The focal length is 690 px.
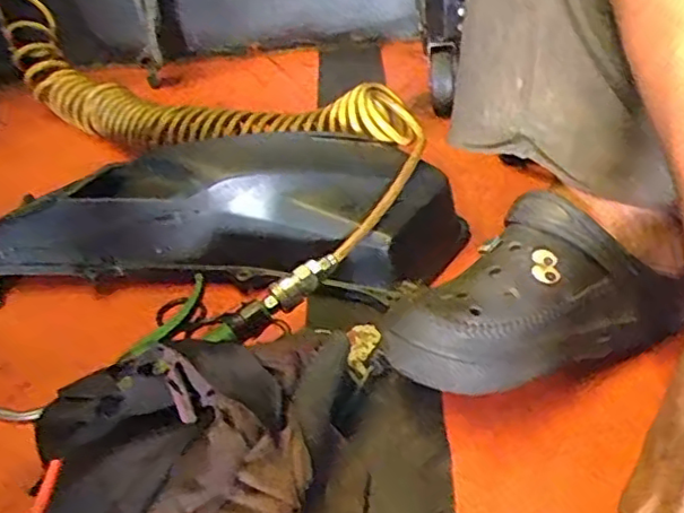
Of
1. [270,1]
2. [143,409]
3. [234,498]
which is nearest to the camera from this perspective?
[234,498]

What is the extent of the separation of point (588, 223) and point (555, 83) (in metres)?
0.102

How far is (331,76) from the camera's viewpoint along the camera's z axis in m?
1.084

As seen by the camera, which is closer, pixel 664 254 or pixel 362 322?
pixel 664 254

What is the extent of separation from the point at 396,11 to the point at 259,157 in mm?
596

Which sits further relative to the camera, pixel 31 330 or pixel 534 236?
pixel 31 330

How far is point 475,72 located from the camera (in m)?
0.503

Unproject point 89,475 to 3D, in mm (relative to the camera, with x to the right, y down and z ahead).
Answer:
(-152, 132, 421)

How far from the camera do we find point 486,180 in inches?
28.19

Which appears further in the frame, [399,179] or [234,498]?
[399,179]

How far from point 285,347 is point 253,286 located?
14.3cm

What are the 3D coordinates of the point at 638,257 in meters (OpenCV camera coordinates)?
(0.206, 0.000, 0.478)

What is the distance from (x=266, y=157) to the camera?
0.595 m

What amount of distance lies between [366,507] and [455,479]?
0.191 ft

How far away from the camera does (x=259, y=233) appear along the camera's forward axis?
0.576 meters

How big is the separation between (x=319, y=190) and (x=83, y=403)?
24.2 centimetres

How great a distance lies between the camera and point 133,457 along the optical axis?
0.424 m

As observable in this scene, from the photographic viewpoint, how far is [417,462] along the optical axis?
44.4cm

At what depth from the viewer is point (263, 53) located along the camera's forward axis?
106.1cm

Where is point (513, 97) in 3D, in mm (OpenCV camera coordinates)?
(124, -115, 497)

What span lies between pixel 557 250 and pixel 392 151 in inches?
8.40

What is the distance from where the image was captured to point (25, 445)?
475mm

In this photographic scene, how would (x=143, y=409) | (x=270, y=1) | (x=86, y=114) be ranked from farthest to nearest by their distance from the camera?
(x=270, y=1) → (x=86, y=114) → (x=143, y=409)
